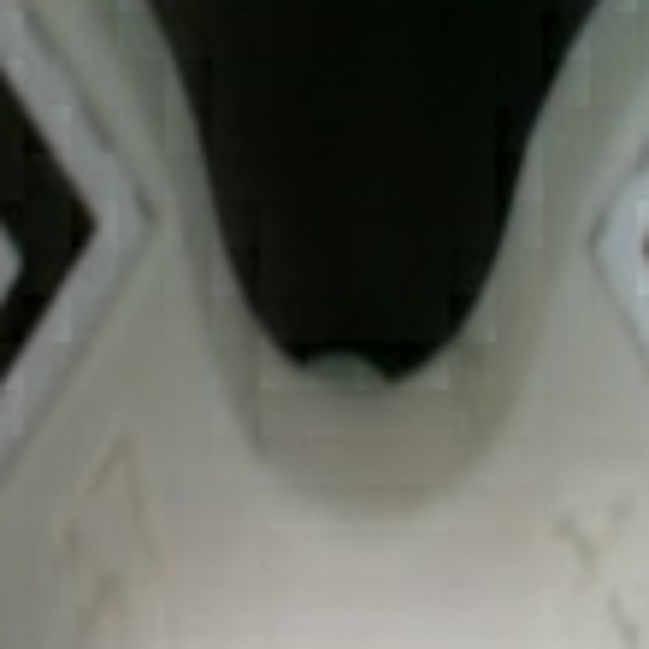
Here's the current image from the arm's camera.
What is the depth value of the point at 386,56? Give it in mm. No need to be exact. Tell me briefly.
Approximately 97 mm.
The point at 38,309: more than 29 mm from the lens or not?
Yes.
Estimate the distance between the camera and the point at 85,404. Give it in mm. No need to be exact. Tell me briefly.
About 66 mm.
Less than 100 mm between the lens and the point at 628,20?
Yes.
